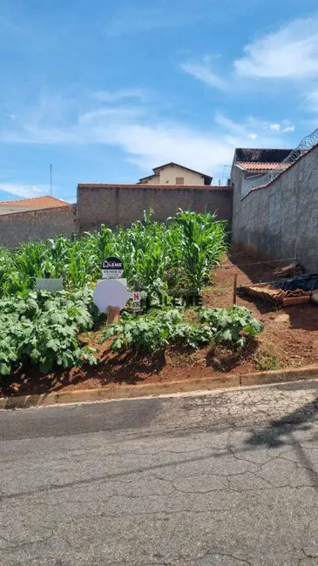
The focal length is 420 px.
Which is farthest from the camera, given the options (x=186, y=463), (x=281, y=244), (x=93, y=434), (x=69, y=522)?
(x=281, y=244)

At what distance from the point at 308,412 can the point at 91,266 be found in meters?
6.87

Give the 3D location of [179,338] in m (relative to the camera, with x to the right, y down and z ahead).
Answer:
(0.29, 0.79, 6.00)

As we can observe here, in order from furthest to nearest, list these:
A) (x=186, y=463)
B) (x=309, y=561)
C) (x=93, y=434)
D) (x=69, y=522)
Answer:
(x=93, y=434)
(x=186, y=463)
(x=69, y=522)
(x=309, y=561)

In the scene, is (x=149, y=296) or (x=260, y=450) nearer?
(x=260, y=450)

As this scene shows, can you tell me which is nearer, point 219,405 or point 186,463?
point 186,463

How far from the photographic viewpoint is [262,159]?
26.0 meters

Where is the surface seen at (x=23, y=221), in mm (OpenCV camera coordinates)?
(-6731, -3042, 20672)

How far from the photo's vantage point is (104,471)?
132 inches

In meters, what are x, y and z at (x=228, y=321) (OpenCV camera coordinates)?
(0.97, 0.54, 5.79)

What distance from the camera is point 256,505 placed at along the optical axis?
274cm

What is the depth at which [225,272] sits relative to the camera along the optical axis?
11375 mm

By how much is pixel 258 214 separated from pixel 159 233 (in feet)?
15.3

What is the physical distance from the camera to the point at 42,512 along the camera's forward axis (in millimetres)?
2834

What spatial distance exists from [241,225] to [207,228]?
7.92 metres

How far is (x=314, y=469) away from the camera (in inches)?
121

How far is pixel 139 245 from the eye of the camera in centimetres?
993

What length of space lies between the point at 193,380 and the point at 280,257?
21.5 ft

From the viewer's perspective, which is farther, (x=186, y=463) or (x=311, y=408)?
(x=311, y=408)

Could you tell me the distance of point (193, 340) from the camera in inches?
233

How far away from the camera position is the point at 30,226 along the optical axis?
68.0 feet

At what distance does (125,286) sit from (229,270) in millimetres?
5384

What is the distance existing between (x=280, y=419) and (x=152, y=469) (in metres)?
1.45
